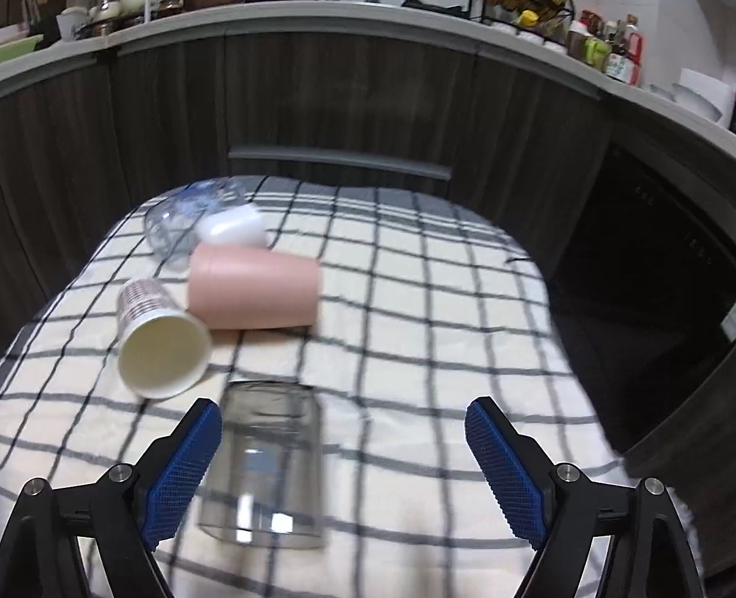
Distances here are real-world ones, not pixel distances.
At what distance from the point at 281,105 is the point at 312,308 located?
2.232 feet

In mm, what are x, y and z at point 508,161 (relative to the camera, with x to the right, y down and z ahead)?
(368, -358, 788)

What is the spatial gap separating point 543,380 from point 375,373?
6.37 inches

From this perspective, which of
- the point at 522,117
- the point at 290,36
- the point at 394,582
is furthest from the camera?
the point at 522,117

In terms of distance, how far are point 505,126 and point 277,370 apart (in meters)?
0.792

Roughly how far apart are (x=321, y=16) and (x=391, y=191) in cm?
47.8

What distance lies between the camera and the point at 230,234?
30.1cm

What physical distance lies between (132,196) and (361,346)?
101.7 centimetres

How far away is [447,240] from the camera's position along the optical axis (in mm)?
447

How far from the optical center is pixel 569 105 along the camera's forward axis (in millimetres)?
658

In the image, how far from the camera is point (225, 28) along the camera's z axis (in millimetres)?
573

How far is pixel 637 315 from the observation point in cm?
57.5

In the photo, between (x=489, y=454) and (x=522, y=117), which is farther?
(x=522, y=117)

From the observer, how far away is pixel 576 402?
27.1cm

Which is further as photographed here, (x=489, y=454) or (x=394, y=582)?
(x=394, y=582)

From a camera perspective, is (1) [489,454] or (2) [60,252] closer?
(1) [489,454]

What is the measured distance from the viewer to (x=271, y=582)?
0.142 metres

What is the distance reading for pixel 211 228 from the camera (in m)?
0.298

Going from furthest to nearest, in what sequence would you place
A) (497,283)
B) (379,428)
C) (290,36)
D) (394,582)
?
1. (290,36)
2. (497,283)
3. (379,428)
4. (394,582)

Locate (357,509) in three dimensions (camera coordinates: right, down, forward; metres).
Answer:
(-0.004, 0.133, 0.188)

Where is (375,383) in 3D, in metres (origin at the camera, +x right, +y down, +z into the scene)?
(0.007, 0.067, 0.267)

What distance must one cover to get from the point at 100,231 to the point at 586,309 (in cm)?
138.8

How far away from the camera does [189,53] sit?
1.987ft
